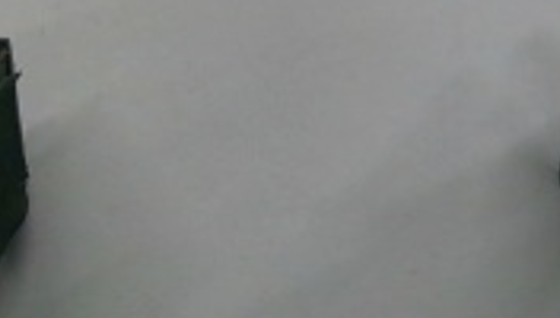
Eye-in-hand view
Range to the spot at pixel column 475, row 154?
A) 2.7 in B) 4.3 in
B) 4.3 in

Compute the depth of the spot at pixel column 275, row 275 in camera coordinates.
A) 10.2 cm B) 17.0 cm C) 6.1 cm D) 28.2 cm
A) 10.2 cm

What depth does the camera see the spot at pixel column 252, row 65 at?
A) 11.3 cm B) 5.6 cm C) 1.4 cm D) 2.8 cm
A) 11.3 cm

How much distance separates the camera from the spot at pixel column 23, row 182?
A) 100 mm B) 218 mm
A) 100 mm

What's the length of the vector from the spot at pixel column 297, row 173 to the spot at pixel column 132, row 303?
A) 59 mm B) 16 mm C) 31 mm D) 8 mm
C) 31 mm

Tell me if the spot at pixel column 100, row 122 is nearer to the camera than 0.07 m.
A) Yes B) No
B) No

